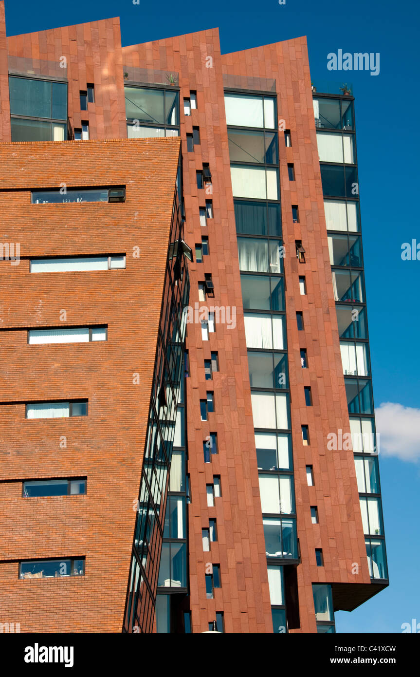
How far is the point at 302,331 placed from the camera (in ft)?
161

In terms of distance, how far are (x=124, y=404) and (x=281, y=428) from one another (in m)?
19.8

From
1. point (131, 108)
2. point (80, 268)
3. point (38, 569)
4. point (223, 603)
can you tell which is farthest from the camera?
point (131, 108)

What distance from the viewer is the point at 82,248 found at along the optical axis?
103 ft

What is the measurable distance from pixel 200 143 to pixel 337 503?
20956 millimetres

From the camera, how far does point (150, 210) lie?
32.1 metres

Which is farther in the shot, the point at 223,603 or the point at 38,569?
the point at 223,603

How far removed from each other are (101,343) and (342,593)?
24.9 meters

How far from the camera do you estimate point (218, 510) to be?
4394cm

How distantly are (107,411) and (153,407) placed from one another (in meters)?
2.13

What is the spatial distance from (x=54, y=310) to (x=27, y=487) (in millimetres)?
6204

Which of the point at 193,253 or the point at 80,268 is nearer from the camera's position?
the point at 80,268

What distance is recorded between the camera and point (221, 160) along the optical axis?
49.5 meters

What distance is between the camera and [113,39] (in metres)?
48.2

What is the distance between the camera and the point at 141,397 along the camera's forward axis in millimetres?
28781

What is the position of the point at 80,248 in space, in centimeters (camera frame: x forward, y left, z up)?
(3127, 453, 316)

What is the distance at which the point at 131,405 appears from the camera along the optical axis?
28641 mm

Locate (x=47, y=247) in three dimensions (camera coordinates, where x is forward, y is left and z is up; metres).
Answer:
(31.28, 5.70, 3.20)

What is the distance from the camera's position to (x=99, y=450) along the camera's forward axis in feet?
92.0

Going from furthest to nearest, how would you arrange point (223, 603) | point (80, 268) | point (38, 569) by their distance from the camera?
point (223, 603), point (80, 268), point (38, 569)

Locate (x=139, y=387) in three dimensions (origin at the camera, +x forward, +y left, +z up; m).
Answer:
(28.94, 2.27, -1.59)

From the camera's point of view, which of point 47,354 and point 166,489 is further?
point 166,489

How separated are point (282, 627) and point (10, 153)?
2588cm
